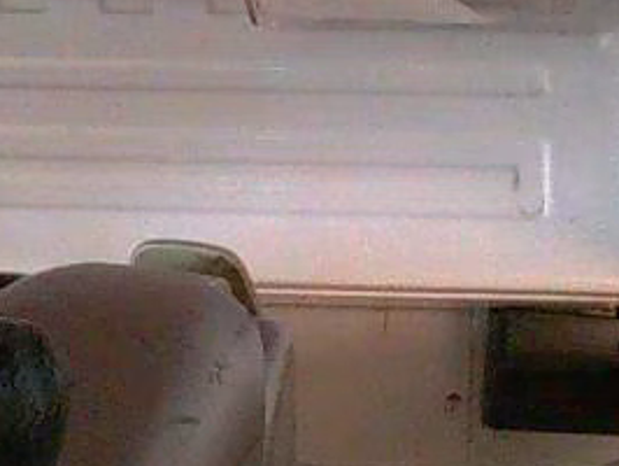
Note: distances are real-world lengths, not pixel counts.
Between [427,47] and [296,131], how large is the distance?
0.069 m

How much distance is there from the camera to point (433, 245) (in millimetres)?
424

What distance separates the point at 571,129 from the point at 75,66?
0.221 metres

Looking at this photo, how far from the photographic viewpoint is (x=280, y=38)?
421 millimetres

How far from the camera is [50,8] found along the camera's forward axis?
1.360 ft

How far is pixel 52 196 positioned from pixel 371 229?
14.7 centimetres

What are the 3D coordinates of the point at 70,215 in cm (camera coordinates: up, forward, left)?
(0.8, 43.3, 10.9)

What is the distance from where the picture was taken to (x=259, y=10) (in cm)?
41.4

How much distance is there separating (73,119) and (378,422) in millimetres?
236

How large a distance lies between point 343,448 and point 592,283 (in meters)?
0.185

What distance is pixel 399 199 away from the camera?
0.425 metres

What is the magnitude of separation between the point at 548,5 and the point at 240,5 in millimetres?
131

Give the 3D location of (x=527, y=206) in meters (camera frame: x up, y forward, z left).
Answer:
(0.012, 0.420, -0.097)

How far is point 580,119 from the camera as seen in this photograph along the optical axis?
417 mm

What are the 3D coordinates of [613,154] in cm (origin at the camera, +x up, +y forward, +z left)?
(3.4, 41.7, -13.4)

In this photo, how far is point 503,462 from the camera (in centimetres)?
52.7

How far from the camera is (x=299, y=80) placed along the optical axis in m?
0.424

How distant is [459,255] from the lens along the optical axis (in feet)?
1.388
